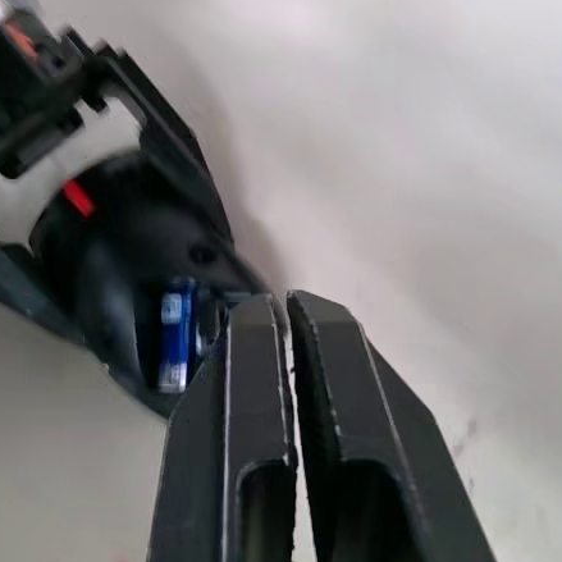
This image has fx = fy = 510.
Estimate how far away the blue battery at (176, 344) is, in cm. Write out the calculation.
Physical size ≈ 3.6 cm
Endpoints: (175, 393), (179, 285)
Size in pixels = √((179 − 175)² + (393 − 285)²) = 108 px
Distance = focal length × physical size / size in pixels = 510 × 3.6 / 108 = 17.0 cm
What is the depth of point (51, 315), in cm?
17.6
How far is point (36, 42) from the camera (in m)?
0.160
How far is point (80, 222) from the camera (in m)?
0.182
